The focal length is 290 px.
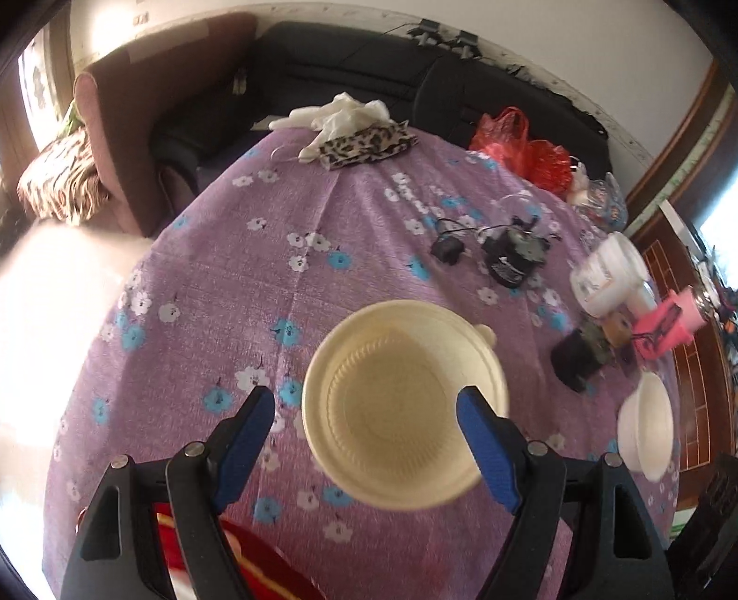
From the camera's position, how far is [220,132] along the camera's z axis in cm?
88.8

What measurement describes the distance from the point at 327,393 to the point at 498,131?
1.011 metres

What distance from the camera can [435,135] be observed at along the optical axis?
1077mm

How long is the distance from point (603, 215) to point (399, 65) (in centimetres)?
103.8

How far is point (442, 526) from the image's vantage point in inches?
6.81

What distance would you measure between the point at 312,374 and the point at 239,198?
9.20 inches

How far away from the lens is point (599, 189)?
81.5 cm

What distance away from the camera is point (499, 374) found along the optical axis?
0.195 meters

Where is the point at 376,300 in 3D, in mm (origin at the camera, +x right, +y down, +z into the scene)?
(7, 0, 269)

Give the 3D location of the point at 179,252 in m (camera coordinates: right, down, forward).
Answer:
(-0.189, -0.049, 0.240)

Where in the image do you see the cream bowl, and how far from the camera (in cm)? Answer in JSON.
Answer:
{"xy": [397, 418], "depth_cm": 21.5}

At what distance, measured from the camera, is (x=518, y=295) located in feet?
1.034

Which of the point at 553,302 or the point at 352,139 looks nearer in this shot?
the point at 553,302

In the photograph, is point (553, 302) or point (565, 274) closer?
point (553, 302)

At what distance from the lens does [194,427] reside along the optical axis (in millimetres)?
176

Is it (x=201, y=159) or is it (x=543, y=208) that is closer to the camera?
(x=543, y=208)

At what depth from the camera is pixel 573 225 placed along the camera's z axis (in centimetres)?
42.3

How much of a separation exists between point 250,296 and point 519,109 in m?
1.320
